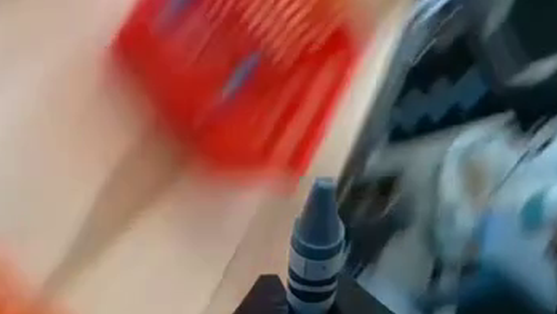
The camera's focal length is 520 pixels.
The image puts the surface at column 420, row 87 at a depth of 29.9 inches.
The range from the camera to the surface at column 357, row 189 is 14.5 inches.
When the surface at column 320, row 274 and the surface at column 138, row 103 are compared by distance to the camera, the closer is the surface at column 320, row 274.
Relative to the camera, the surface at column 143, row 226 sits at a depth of 9.9 inches.
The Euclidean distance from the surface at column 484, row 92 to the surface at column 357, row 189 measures 17.5 inches.
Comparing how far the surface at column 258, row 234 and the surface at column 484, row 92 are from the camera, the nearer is the surface at column 258, row 234.
